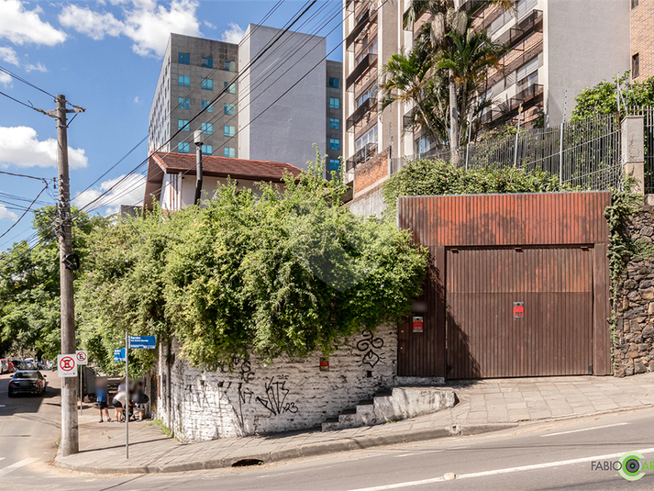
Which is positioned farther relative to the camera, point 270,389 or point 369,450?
point 270,389

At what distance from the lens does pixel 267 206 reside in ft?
42.1

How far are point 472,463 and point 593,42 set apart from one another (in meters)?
21.5

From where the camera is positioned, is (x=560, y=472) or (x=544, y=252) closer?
(x=560, y=472)

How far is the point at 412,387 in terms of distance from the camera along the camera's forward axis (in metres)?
11.5

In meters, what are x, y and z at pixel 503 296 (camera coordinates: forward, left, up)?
(12.51, -4.27, -1.25)

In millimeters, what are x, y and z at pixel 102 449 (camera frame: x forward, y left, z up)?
(14059, 5973, -5418)

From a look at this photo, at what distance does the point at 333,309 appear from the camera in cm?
1214

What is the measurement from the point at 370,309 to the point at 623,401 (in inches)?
211

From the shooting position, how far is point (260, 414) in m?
12.3

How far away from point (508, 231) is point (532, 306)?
6.21 feet

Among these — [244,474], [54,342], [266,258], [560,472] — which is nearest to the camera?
[560,472]

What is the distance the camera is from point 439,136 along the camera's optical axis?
2205 centimetres

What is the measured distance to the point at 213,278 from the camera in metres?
11.8

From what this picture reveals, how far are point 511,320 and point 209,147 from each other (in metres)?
50.4

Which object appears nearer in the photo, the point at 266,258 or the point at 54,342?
the point at 266,258

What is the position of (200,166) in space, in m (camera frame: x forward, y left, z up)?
(24.48, 5.89, 3.67)

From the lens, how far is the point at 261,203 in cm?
1303

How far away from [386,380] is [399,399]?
3.91 feet

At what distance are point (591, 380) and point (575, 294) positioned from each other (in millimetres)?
2002

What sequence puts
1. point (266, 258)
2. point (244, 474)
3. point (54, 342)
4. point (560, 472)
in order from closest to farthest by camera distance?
point (560, 472) < point (244, 474) < point (266, 258) < point (54, 342)

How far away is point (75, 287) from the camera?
23.0m

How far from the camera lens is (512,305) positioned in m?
12.5
